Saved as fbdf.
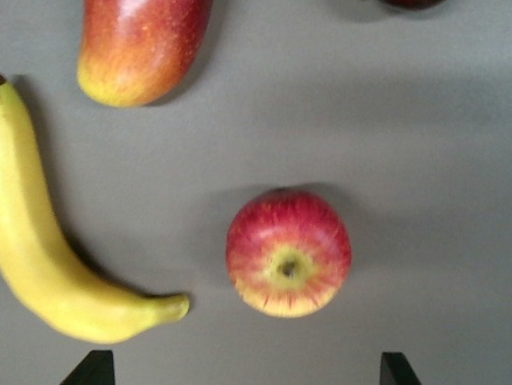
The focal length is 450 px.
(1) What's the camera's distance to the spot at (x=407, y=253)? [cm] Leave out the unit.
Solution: 31.1
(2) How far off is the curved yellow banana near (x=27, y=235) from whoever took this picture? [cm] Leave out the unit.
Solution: 28.3
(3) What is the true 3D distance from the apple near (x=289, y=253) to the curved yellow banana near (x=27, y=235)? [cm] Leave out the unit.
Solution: 16.3
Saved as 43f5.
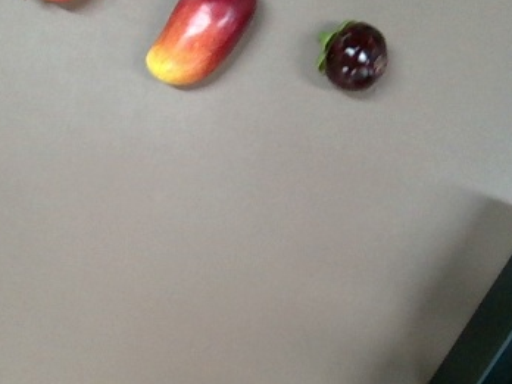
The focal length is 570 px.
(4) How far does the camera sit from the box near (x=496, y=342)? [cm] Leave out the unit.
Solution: 50.6
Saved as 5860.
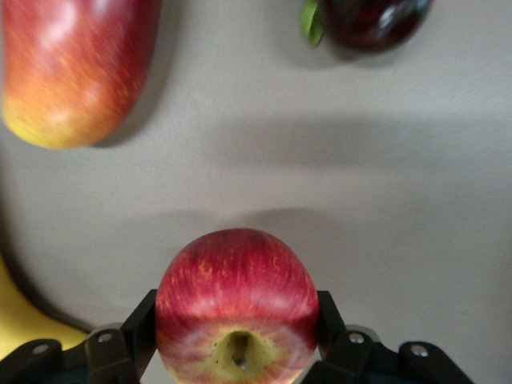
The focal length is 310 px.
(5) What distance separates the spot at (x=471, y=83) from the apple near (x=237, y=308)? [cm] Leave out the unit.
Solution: 19.3
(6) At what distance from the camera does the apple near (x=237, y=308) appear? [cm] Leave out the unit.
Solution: 12.5
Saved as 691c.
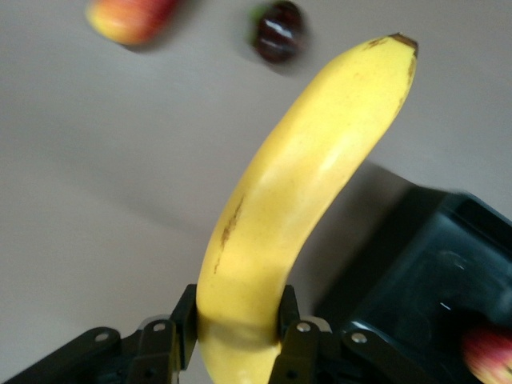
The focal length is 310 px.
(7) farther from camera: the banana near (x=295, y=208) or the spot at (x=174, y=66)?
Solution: spot at (x=174, y=66)
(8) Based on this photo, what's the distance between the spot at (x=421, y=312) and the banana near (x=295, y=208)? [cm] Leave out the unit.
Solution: 40.5
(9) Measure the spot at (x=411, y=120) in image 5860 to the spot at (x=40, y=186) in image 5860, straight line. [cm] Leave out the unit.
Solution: 24.4
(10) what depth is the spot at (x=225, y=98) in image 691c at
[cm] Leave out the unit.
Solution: 36.9
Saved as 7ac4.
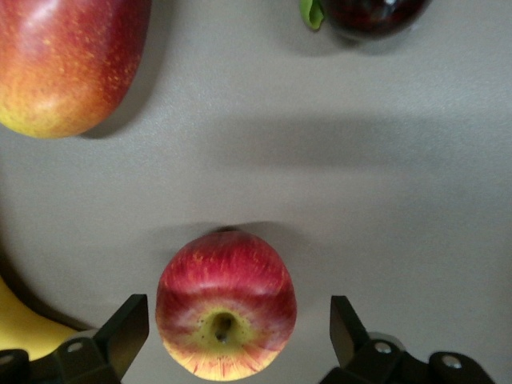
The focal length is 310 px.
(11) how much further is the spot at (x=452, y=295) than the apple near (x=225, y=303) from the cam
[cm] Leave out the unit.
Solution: 7.0
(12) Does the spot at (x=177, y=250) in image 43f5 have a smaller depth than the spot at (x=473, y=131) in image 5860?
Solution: No
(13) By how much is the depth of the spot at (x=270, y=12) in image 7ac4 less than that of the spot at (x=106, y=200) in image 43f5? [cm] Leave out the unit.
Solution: 42.4
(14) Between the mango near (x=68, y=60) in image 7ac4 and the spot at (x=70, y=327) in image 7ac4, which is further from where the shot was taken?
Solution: spot at (x=70, y=327) in image 7ac4
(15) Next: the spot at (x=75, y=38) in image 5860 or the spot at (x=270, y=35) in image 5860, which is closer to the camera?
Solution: spot at (x=75, y=38) in image 5860
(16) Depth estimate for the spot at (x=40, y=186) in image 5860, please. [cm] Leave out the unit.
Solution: 20.4
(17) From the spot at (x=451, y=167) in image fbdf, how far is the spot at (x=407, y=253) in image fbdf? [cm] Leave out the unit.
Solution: 6.6
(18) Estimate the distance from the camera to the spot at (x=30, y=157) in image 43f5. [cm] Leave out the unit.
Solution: 60.0
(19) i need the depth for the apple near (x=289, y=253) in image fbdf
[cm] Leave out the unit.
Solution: 25.0
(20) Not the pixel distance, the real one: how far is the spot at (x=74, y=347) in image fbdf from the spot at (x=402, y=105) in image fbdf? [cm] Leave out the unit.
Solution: 29.3
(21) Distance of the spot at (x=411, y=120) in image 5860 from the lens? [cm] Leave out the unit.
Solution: 19.4
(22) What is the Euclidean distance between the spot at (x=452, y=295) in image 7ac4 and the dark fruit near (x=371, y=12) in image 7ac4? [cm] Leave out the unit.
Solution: 18.9
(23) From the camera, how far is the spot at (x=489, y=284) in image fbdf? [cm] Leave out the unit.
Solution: 31.3
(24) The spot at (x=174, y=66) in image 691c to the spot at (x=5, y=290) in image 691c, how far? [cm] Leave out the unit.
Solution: 38.7
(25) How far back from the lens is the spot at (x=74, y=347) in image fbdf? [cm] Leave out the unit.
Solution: 34.2
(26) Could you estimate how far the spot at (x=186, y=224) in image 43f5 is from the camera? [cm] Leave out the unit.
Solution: 59.7
